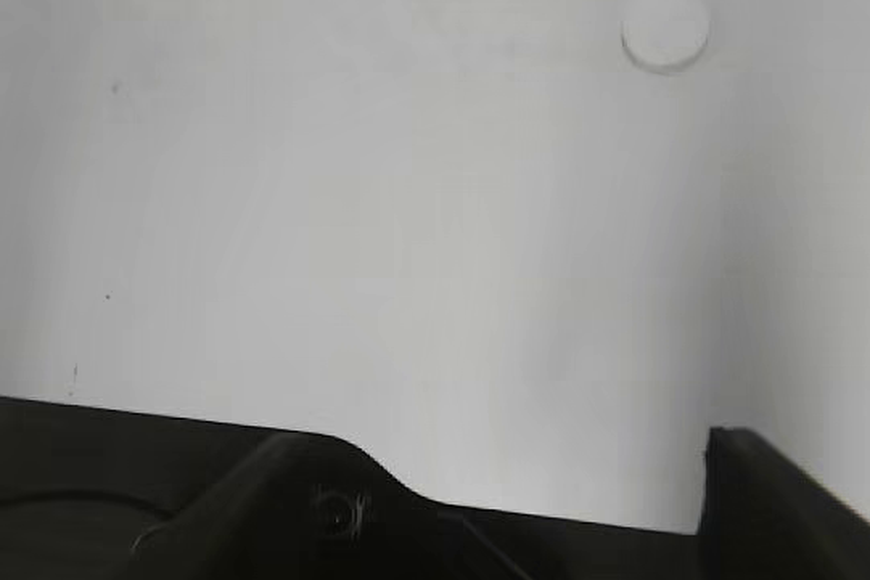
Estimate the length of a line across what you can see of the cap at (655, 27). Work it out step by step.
Physical span ≈ 4.0 cm
Endpoints: (621, 27), (709, 27)
Span in the image = 709 − 621 = 88 px
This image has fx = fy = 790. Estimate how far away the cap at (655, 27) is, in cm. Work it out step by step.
Distance = focal length × physical span ÷ span in the image = 790 × 4.0 ÷ 88 = 35.9 cm
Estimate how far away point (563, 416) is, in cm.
35.5
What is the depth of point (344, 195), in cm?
37.9
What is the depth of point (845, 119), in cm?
35.5
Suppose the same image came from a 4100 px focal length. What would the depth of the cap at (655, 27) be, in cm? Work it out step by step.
Distance = focal length × physical span ÷ span in the image = 4100 × 4.0 ÷ 88 = 186.4 cm
